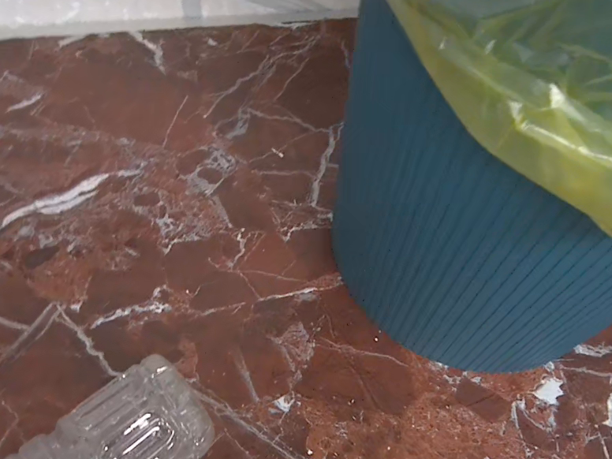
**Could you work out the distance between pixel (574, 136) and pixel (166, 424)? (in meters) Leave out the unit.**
0.206

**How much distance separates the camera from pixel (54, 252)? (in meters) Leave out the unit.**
0.367

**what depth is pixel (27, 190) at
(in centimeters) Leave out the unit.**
39.6

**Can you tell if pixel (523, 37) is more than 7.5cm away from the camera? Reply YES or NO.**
YES

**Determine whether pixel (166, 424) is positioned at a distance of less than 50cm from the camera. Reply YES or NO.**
YES

